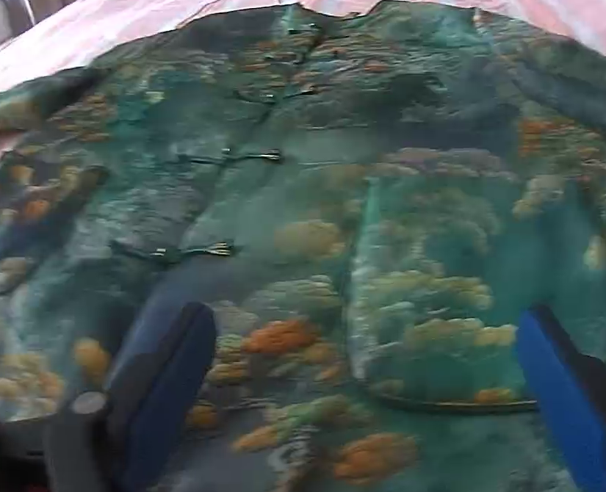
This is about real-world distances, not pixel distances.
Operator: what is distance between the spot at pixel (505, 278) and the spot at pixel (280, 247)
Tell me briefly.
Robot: Straight line: 115 mm.
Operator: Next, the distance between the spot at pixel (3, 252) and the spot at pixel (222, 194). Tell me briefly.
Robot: The distance is about 173 mm.
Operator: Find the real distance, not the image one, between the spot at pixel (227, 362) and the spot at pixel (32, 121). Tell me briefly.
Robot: approx 430 mm
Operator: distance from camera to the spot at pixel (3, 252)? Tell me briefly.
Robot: The camera is 275 mm from the spot at pixel (3, 252).
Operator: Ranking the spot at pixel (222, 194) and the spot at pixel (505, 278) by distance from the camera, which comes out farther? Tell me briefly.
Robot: The more distant is the spot at pixel (222, 194).
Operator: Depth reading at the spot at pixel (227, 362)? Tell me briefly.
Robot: Roughly 196 mm.
